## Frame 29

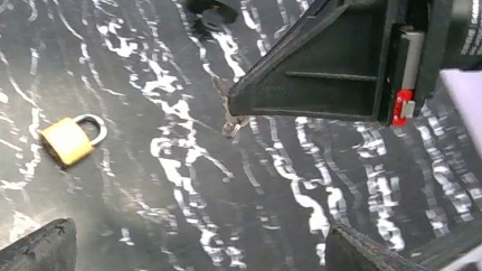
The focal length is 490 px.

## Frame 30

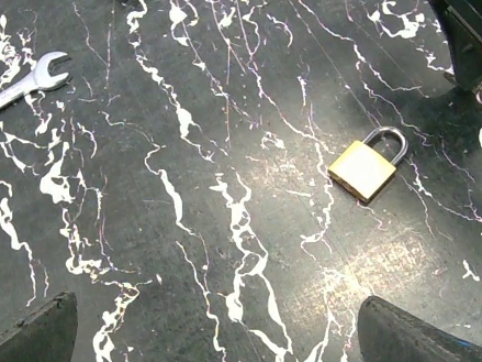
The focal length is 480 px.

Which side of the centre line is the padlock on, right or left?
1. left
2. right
2
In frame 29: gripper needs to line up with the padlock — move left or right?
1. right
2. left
2
